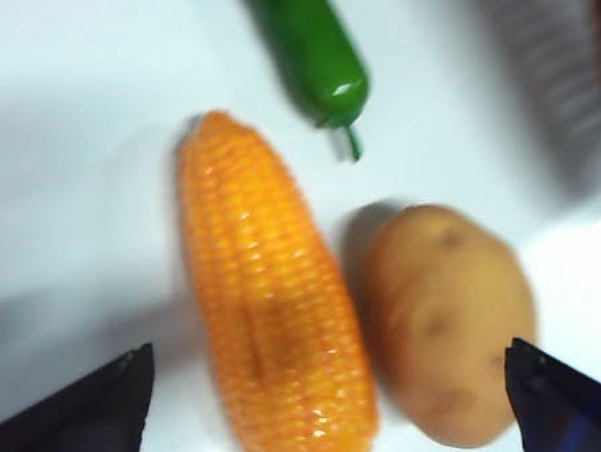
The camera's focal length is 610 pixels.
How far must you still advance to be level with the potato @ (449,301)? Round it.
I'd say 0.08 m.
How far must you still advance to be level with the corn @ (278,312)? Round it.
I'd say 0.06 m.
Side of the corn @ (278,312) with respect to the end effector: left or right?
Left, I think.
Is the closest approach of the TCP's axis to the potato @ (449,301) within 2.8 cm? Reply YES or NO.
NO
